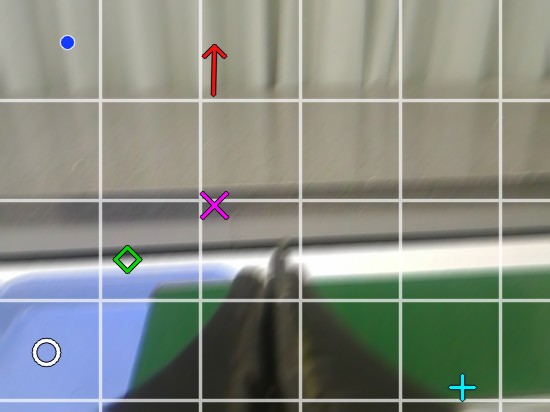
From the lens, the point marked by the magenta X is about 23.2 in away.
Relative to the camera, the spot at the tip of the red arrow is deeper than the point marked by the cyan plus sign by 26.1 in.
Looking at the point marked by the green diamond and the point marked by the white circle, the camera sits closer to the point marked by the white circle.
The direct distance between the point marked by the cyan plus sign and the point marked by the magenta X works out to 13.6 in.
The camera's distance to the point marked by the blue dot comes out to 38.6 in.
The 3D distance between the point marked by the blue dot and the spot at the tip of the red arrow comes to 11.9 in.
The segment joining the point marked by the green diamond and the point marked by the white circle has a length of 6.7 in.
